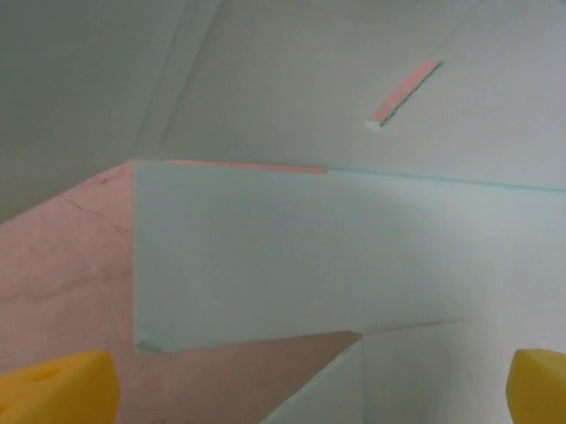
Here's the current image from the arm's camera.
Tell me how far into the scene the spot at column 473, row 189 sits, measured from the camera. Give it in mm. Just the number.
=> 157
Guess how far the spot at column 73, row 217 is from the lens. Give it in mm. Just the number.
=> 129
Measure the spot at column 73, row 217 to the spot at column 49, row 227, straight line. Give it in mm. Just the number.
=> 6
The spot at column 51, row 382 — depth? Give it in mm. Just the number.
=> 79
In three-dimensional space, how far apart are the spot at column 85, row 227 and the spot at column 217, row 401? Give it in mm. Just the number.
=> 60
